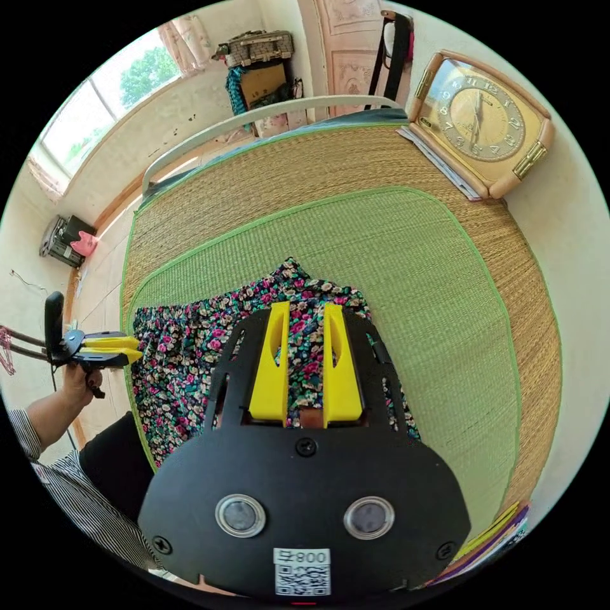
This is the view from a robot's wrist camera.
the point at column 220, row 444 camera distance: 4cm
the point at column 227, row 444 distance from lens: 4cm
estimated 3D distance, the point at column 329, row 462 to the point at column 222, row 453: 3cm
